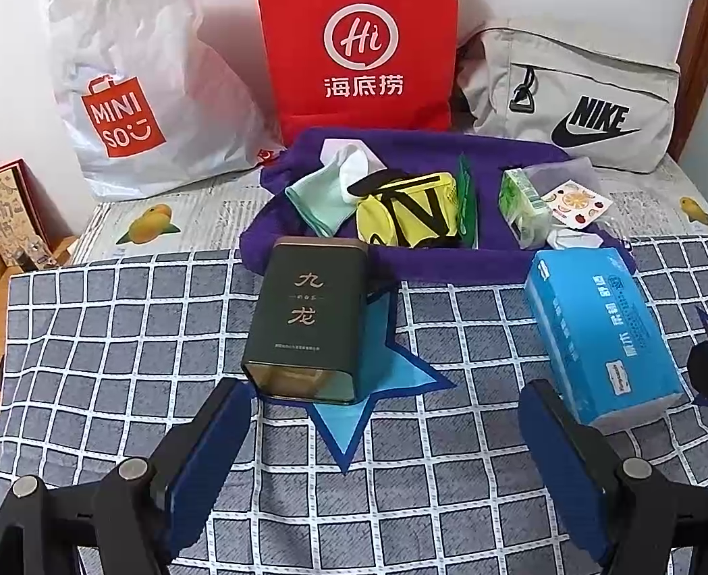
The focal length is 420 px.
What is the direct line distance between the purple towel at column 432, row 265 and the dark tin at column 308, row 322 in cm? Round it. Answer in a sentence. It comes to 13 centimetres.
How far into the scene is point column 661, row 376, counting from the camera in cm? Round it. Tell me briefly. Roughly 24 centimetres from the viewpoint.
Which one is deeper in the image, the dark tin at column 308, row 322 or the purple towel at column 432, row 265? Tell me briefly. Probably the purple towel.
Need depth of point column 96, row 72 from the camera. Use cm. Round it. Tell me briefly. Around 33 centimetres.
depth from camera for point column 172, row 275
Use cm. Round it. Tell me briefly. Roughly 39 centimetres.
